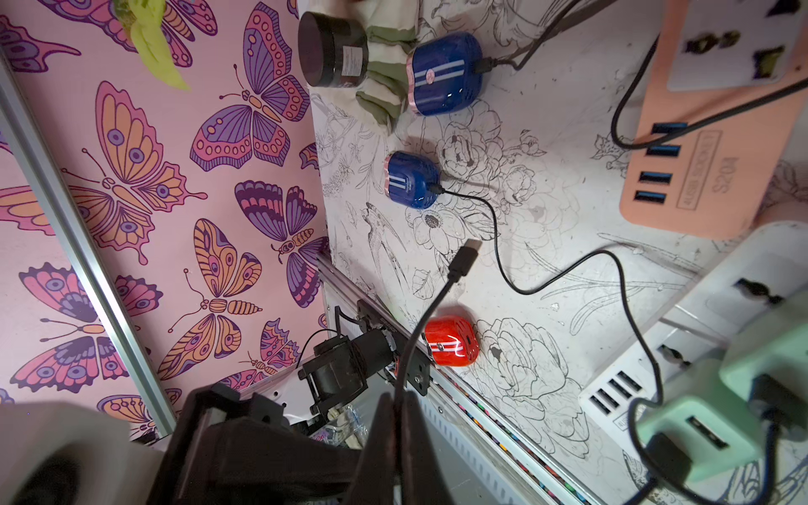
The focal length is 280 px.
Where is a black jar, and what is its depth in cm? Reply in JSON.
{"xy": [332, 39], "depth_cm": 31.1}
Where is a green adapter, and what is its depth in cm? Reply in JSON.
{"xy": [705, 419], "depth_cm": 11.7}
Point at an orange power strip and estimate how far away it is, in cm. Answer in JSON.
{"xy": [694, 188], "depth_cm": 13.4}
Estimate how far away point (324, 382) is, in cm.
40.5
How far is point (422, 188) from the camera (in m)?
0.298
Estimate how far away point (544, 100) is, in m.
0.205
